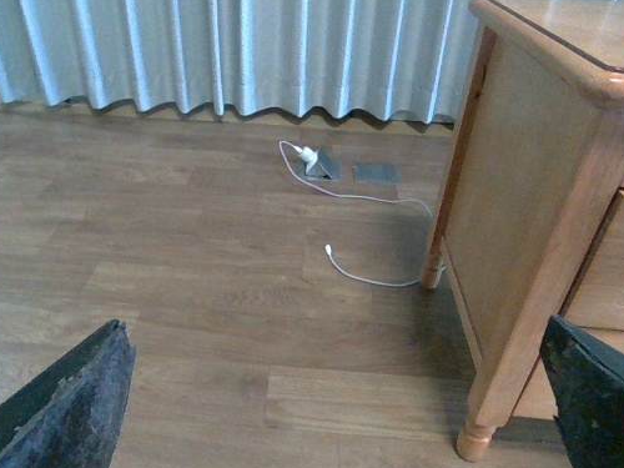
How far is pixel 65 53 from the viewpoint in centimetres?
159.1

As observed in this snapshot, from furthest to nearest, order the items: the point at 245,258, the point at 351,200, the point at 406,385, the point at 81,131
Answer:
the point at 81,131 → the point at 351,200 → the point at 245,258 → the point at 406,385

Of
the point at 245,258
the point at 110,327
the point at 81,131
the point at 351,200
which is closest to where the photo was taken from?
the point at 110,327

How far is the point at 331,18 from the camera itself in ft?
5.148

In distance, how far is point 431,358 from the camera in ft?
2.786

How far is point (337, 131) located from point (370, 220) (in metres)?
0.588

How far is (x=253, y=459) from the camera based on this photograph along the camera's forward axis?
662 mm

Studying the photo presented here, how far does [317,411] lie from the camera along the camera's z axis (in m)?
0.741

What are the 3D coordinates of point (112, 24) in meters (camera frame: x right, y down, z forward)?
(-0.627, -0.660, 1.533)

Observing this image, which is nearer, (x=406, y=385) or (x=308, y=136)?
(x=406, y=385)

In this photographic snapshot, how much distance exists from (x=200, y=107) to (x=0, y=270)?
97.6 centimetres

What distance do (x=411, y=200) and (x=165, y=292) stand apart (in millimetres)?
695

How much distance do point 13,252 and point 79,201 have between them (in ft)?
0.763

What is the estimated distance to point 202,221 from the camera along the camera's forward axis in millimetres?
1167

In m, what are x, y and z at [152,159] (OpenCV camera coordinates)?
(-0.464, -0.218, 1.428)

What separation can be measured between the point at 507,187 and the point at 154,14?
1338mm

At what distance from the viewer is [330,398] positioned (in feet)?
2.496

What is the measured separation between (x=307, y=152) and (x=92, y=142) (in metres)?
0.659

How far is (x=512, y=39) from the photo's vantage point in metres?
0.558

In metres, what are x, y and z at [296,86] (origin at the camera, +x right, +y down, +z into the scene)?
(-0.054, -0.493, 1.676)

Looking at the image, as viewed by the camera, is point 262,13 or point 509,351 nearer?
point 509,351

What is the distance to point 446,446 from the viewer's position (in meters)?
0.703

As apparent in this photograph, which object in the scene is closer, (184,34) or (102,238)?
(102,238)
